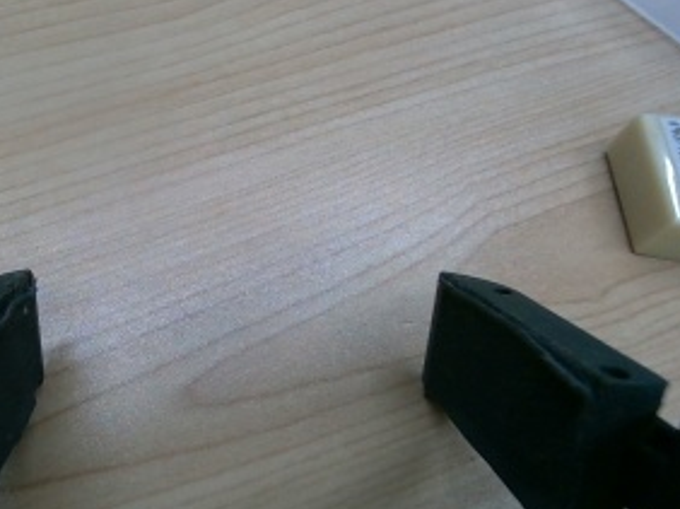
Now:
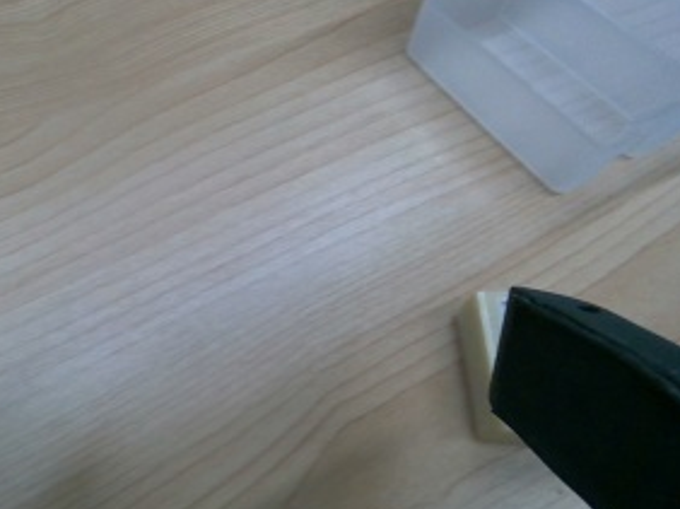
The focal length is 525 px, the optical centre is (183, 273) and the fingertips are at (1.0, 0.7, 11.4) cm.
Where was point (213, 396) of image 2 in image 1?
[365, 194]
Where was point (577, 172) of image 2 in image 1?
out of view
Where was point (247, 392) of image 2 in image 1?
[399, 193]
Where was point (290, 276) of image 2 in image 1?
[435, 108]
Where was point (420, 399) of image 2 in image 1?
[574, 215]
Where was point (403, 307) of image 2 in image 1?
[552, 141]
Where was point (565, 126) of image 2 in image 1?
out of view
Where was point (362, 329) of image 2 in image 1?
[513, 154]
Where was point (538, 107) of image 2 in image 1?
out of view
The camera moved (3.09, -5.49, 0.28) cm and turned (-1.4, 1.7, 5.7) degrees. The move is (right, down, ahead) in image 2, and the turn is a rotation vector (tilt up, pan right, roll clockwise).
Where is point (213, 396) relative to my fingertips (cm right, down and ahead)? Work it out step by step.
In image 1: (365, 194)
Lens distortion: small
Corrected for the turn = (365, 194) rotated by (1.4, -1.7, -5.7) degrees = (339, 165)
Parallax in y = 165 − 396 = -231 px
Pixels from centre = 165 − 273 = -108 px
Depth = (focal length × move down − pixels from centre × move ahead) / parallax = (525 × (-5.49) − (-108) × 0.28) / (-231) = (-2882.25 − (-30.24)) / (-231) = -2852.01 / (-231) = 12.3 cm
Right of the camera = (x − centre x) × depth / focal length = (213 − 183) × 12.3 / 525 = 0.7 cm
Down from the camera = (y − centre y) × depth / focal length = (396 − 273) × 12.3 / 525 = 2.9 cm
From the fingertips = (right, down, depth) − fingertips = (0.7, 2.9, 12.3) − (1.0, 0.7, 11.4) = (-0.3, 2.2, 0.9) cm
Would closing now pinch that exact spot? no
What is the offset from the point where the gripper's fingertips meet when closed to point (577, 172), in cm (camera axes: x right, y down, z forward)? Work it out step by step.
In image 1: out of view, so can't triangulate
Estimated depth ≈ 13.8 cm
Right of the camera ≈ 10.5 cm
Down from the camera ≈ -2.7 cm
From the fingertips = (right, down, depth) − fingertips = (10.5, -2.7, 13.8) − (1.0, 0.7, 11.4) = (9.5, -3.4, 2.4) cm
Would closing now pinch that exact spot? no
